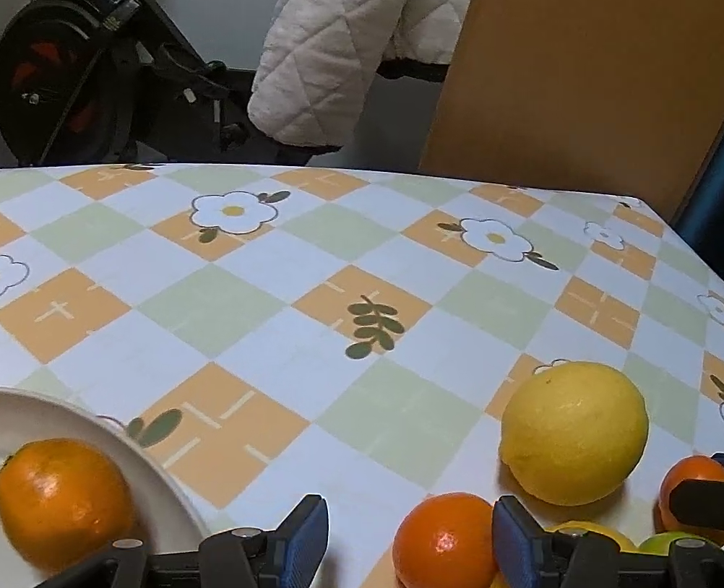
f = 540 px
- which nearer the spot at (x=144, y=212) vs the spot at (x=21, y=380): spot at (x=21, y=380)
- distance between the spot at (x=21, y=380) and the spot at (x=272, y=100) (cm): 60.6
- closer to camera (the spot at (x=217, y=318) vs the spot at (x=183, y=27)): spot at (x=217, y=318)
